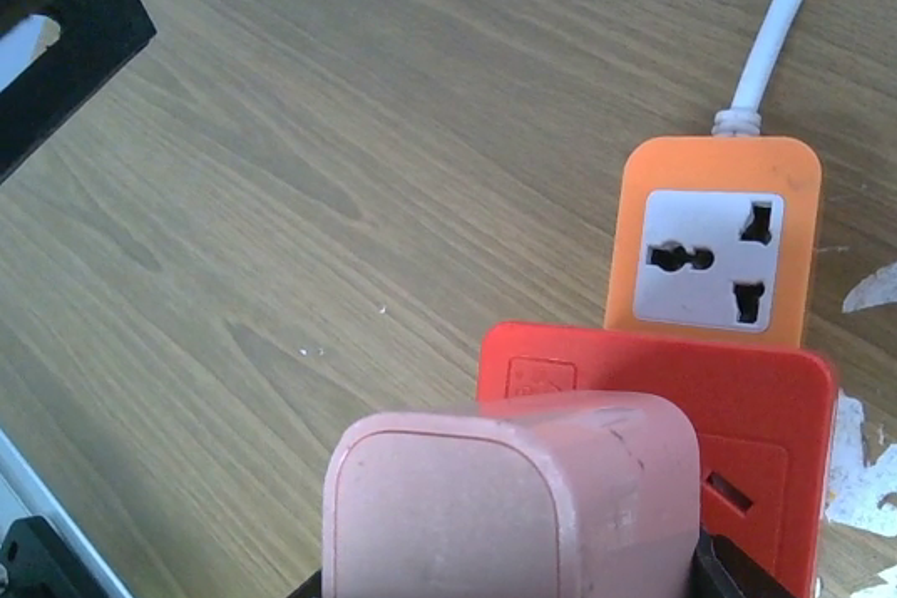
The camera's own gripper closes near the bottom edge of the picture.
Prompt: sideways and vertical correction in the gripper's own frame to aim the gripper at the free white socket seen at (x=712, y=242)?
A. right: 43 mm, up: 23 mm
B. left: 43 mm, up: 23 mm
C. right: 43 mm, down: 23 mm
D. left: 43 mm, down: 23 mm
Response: A.

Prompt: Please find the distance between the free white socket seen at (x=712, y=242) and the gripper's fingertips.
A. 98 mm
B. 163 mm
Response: A.

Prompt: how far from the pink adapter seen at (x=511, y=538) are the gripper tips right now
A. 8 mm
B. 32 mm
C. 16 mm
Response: B.

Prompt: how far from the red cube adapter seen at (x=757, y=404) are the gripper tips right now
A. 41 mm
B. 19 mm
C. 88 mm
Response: A.

